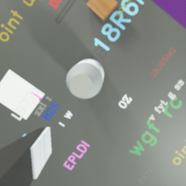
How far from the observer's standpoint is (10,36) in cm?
41.8

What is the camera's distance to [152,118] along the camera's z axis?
16.90 inches

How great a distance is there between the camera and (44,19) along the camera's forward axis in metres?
0.407

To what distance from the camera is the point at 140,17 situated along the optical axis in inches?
15.48

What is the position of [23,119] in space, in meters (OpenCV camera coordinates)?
(-0.120, 0.045, 0.447)

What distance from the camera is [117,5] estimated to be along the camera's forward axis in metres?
0.392

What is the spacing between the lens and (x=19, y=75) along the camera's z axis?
431mm

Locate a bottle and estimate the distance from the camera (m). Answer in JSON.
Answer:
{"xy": [85, 78], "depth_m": 0.307}

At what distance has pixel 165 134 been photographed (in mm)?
434

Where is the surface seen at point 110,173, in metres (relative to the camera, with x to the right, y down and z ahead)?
(0.034, 0.149, 0.458)

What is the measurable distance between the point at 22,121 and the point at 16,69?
0.300ft

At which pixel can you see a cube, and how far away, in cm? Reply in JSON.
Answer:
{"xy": [102, 4], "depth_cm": 36.3}

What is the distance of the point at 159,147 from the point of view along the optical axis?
0.440 meters
